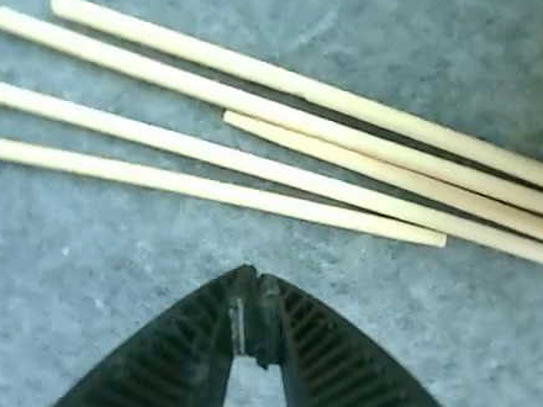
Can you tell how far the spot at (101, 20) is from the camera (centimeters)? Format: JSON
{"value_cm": 14.6}

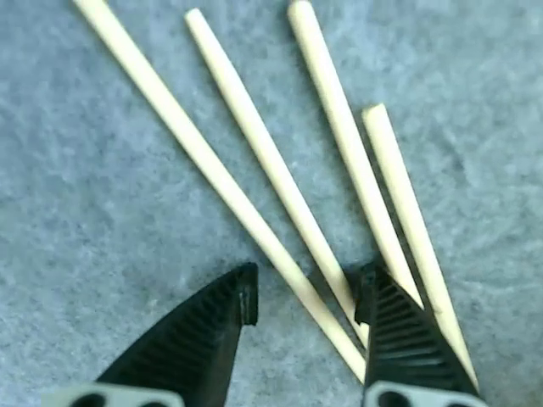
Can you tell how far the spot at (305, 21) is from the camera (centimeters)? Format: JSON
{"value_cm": 8.8}

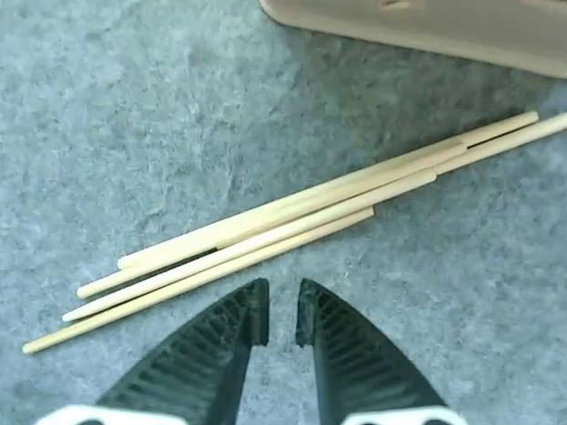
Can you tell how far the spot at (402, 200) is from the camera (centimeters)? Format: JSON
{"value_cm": 17.5}

